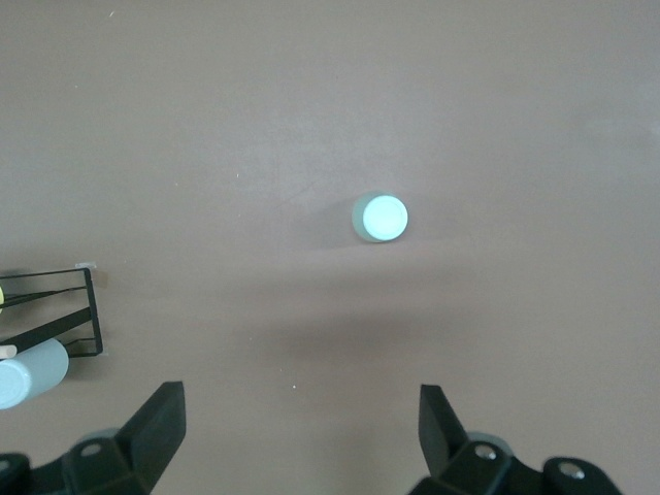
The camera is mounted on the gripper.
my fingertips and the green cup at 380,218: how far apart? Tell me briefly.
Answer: My estimate: 35.7 centimeters.
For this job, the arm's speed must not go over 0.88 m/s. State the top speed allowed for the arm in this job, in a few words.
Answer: 0.88 m/s
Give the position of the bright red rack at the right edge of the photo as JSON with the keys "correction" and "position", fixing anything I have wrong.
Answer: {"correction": "The rack is black, not bright red, and it is at the left edge, not the right.", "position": "left edge, towards the bottom"}
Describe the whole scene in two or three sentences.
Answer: A plain greyish surface fills the view, with a pale aqua, cup-like object standing alone near the middle. At the left edge there is a black open-framed rack with another pale aqua cylindrical object beside it. Two dark gripper fingers reach in from the bottom of the photo.
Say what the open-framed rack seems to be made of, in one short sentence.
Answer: It seems to be made of metal.
